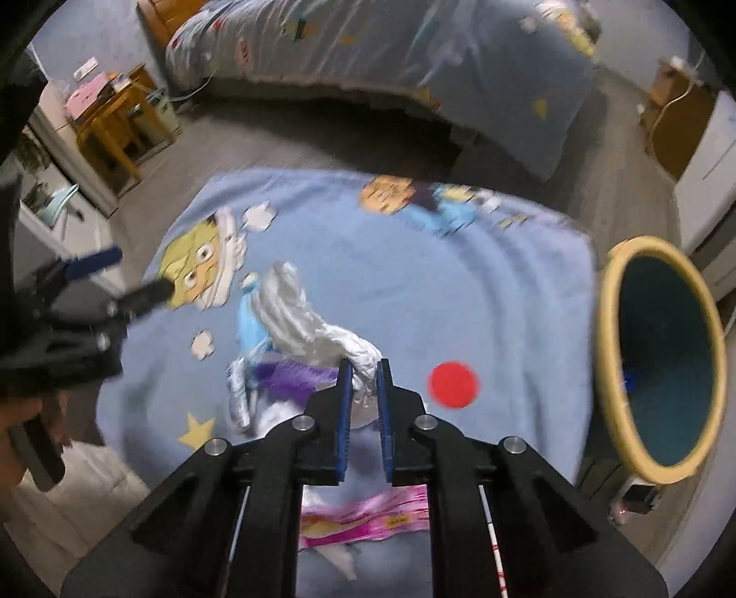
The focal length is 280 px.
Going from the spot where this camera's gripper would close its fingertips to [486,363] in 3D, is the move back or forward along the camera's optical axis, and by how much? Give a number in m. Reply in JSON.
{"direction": "forward", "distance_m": 0.072}

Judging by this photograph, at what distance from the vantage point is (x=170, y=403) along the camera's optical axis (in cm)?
22.6

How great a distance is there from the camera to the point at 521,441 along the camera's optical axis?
0.217ft

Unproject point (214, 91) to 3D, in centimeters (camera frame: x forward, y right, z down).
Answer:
(99.5, -76.4, -107.1)

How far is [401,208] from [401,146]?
51.1 centimetres

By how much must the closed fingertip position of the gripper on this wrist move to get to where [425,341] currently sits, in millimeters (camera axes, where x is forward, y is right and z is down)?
(92, 48, -5)

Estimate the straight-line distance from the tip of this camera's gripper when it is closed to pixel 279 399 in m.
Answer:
0.106

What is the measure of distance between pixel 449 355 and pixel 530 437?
0.095 meters

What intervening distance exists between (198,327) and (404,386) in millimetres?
214

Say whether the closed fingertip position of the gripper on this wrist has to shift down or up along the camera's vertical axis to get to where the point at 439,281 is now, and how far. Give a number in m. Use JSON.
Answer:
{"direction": "up", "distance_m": 0.054}

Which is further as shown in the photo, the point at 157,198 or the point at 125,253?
the point at 157,198

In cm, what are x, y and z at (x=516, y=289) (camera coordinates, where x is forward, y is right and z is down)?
(21.8, 13.1, -1.1)

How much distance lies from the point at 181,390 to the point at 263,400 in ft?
0.322

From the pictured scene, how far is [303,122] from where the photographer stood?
80.4 centimetres

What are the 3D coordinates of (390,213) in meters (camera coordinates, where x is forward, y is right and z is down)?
(0.279, 0.027, -0.090)

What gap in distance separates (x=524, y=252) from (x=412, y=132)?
642 millimetres

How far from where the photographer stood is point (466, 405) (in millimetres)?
192

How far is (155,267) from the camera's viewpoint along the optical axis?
305mm

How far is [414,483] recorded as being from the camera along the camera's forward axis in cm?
6.6

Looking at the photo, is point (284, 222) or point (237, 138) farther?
point (237, 138)

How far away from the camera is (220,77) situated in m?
0.845

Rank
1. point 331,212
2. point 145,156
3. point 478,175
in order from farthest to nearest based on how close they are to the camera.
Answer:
point 145,156
point 478,175
point 331,212

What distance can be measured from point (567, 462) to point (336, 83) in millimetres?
764

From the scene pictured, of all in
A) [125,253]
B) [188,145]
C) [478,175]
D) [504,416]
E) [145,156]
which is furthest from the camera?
[145,156]

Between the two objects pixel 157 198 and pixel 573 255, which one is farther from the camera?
pixel 157 198

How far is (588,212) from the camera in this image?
51.9 centimetres

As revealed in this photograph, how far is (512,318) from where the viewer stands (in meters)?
0.210
